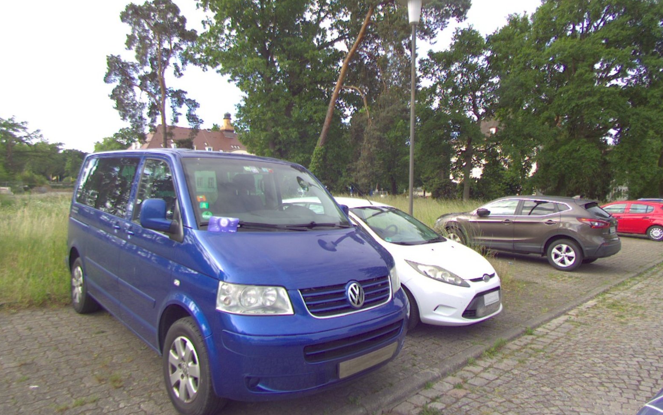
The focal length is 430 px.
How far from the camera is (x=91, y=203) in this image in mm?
4901

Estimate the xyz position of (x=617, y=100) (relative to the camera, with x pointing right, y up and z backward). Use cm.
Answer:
(2681, 966, -4077)

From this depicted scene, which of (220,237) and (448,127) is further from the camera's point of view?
(448,127)

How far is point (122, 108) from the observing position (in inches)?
1726

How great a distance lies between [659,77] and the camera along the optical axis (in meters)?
43.8

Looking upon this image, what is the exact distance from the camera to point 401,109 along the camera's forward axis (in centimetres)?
3225

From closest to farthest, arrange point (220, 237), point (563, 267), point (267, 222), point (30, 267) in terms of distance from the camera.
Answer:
point (220, 237), point (267, 222), point (30, 267), point (563, 267)

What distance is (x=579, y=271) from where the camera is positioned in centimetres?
931

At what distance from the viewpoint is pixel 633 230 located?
17425 millimetres

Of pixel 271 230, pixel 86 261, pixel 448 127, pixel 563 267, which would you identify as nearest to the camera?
pixel 271 230

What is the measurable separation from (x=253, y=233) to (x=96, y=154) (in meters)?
3.37

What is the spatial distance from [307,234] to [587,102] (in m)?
46.3

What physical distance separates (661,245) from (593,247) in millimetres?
7700

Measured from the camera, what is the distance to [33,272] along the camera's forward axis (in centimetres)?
596

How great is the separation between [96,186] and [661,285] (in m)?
9.44

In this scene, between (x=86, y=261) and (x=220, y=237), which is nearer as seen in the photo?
(x=220, y=237)

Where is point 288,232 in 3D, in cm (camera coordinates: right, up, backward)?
(-33, -18, -322)

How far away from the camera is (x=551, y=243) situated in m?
9.89

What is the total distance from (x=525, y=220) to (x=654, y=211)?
34.4 feet

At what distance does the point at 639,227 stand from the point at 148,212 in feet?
64.1

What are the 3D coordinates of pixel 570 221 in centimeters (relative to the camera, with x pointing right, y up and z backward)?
(517, -28, -946)

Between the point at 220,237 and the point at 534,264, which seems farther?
the point at 534,264

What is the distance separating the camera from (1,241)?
6.79 m
